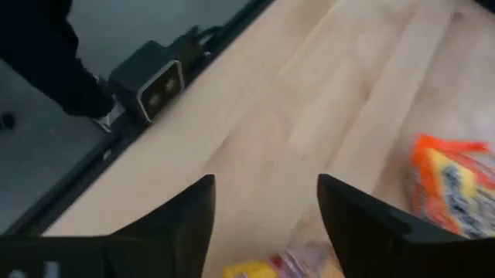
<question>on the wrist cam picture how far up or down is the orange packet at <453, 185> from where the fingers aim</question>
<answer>Down 2.0 in</answer>
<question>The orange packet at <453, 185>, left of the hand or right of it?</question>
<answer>Right</answer>
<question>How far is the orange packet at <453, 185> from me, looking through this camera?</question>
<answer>7.9 in</answer>
